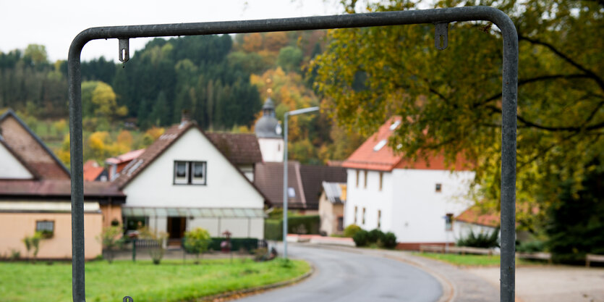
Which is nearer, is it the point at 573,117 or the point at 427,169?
the point at 573,117

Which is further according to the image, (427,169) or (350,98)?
(427,169)

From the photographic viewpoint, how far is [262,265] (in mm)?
24250

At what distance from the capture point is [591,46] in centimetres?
1370

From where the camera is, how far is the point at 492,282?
20.5 metres

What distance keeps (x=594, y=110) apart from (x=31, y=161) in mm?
29150

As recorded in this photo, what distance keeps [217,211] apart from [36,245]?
11.2 meters

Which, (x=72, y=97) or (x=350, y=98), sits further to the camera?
(x=350, y=98)

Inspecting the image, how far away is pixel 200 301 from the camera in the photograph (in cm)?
1434

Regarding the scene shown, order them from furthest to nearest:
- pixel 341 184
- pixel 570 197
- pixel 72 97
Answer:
pixel 341 184 → pixel 570 197 → pixel 72 97

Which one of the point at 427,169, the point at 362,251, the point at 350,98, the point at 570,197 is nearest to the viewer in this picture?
the point at 350,98

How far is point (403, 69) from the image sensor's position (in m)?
12.7

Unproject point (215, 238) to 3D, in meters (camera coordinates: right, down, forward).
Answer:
(-4.56, 4.64, 31.83)

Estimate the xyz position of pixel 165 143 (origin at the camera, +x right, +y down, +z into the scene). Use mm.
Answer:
(-7758, -411, 34062)

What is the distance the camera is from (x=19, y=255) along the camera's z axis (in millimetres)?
25266

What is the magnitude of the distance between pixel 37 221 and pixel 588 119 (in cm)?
2298

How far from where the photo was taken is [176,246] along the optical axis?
108 feet

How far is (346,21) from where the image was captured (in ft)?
14.6

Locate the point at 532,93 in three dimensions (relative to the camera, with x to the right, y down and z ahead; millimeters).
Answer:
(5371, -1351, 14016)

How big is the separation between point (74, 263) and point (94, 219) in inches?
948

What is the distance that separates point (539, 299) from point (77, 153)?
14157mm

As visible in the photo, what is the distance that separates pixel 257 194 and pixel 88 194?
9.45 m

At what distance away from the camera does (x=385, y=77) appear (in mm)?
12773
